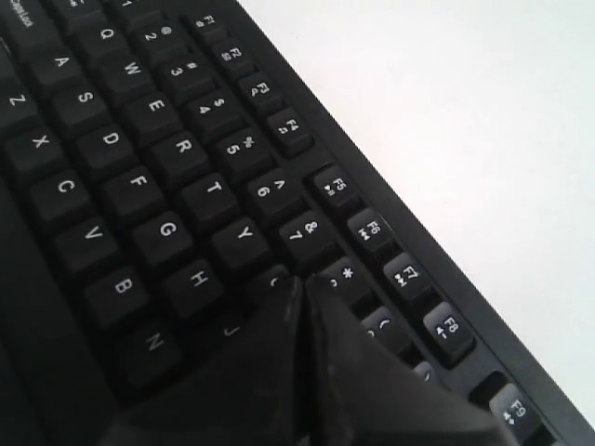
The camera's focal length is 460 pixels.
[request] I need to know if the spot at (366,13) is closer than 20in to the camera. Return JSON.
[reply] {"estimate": true}
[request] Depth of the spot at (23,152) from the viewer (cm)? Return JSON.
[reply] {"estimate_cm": 14.6}
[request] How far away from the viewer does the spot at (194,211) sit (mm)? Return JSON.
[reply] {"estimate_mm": 145}
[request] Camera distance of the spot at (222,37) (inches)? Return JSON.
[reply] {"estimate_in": 7.0}
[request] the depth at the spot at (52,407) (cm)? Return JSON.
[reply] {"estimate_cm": 11.8}
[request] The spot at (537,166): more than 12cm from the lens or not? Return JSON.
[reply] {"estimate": true}
